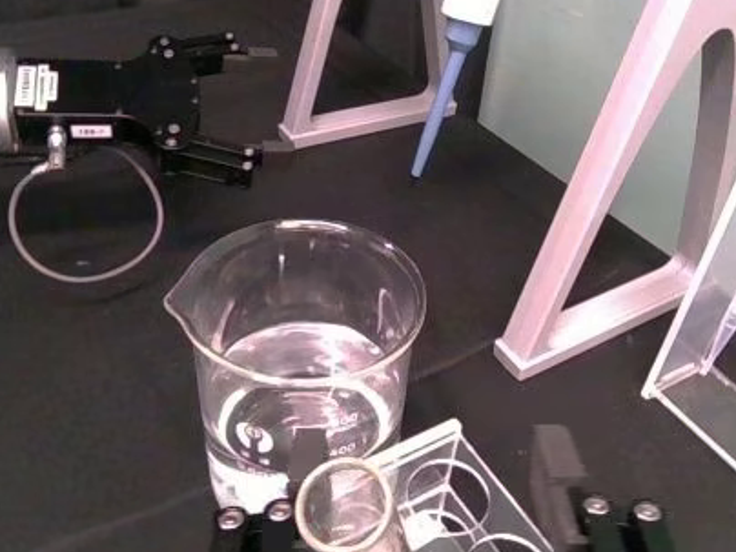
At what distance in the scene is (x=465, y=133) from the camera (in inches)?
24.09

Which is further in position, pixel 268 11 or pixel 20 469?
pixel 268 11

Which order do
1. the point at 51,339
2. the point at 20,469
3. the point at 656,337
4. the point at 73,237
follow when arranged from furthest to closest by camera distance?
the point at 73,237, the point at 656,337, the point at 51,339, the point at 20,469

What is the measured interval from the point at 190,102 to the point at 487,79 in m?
0.723

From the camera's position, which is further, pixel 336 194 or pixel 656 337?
pixel 336 194

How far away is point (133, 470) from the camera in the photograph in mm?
346

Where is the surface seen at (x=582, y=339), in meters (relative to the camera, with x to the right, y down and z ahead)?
(0.125, 0.037, 0.420)

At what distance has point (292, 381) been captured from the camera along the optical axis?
23.9cm

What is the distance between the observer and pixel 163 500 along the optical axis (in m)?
0.335

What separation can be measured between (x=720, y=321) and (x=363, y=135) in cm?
33.1

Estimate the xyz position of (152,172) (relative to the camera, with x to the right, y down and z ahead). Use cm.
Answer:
(-16.1, -7.8, 53.4)

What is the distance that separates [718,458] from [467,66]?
722 millimetres

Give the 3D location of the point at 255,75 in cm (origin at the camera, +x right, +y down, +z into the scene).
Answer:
(-10.6, -19.1, 67.4)

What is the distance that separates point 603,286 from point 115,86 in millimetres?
328

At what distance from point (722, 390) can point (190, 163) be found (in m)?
0.321

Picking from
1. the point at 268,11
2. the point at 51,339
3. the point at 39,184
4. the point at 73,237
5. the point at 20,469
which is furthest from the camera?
the point at 268,11

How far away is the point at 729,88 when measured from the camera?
348 millimetres

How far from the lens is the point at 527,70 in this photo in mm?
959

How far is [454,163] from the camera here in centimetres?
58.0

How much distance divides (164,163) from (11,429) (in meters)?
0.156

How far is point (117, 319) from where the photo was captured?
0.420 meters

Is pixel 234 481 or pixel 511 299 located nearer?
pixel 234 481

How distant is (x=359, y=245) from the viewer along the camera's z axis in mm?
309
